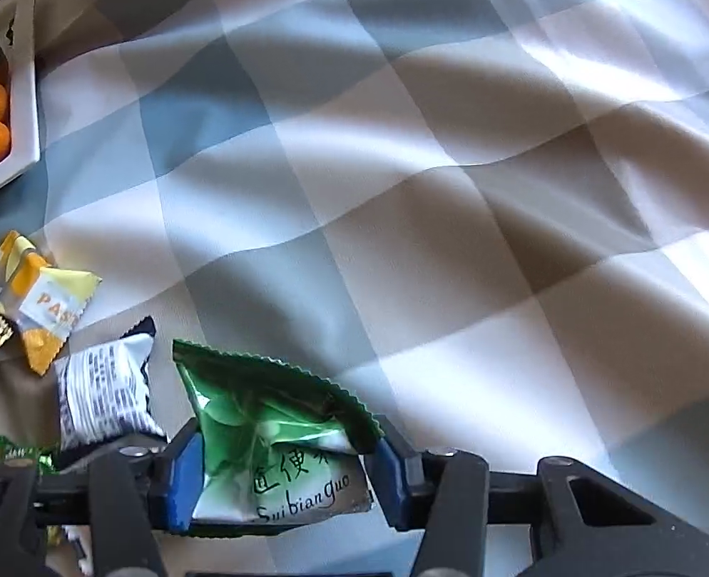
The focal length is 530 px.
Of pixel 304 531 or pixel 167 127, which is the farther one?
pixel 167 127

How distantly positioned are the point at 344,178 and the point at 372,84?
4.9cm

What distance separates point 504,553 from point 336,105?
192 mm

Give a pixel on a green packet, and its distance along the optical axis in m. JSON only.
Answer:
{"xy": [269, 430], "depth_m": 0.128}

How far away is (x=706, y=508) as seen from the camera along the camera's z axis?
0.494 ft

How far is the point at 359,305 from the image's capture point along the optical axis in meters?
0.197

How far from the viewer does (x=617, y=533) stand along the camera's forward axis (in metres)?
0.063

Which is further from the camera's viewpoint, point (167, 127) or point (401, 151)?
point (167, 127)

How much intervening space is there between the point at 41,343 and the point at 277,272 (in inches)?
4.43

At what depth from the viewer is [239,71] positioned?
24.4cm

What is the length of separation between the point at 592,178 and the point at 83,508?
0.206m

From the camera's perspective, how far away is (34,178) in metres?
0.253

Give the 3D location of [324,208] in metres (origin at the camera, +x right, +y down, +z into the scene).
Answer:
(-0.012, -0.032, 0.215)

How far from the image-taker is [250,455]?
12.6 centimetres

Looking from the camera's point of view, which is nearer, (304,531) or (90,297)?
(304,531)

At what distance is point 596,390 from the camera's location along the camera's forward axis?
0.569ft

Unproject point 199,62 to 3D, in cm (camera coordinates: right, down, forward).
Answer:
(-7.8, -11.9, 25.2)

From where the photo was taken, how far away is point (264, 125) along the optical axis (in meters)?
0.236
